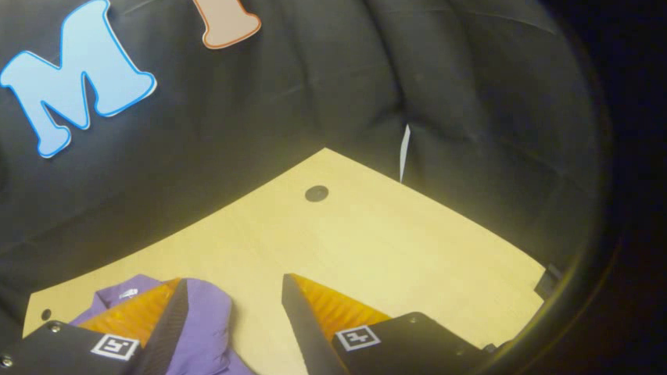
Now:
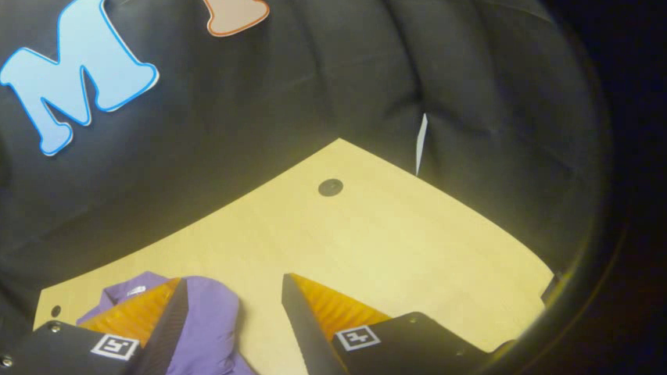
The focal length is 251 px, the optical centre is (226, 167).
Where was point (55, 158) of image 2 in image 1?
[51, 160]
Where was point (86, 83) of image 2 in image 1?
[86, 89]
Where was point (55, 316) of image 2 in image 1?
[46, 318]
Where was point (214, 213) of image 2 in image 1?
[205, 218]
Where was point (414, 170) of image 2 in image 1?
[399, 177]
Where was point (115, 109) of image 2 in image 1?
[113, 115]
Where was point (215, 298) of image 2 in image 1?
[208, 299]
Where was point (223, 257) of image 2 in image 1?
[214, 259]
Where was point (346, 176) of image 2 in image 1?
[332, 182]
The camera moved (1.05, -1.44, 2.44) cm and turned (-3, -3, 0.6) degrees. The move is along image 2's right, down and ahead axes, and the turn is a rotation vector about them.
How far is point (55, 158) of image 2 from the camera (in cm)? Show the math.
Same point in image 1: (51, 160)
Lens distortion: too large to triangulate
Estimated depth ≈ 49.9 cm
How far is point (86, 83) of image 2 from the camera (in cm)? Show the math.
Same point in image 1: (86, 89)
Lens distortion: too large to triangulate
Estimated depth ≈ 42.7 cm
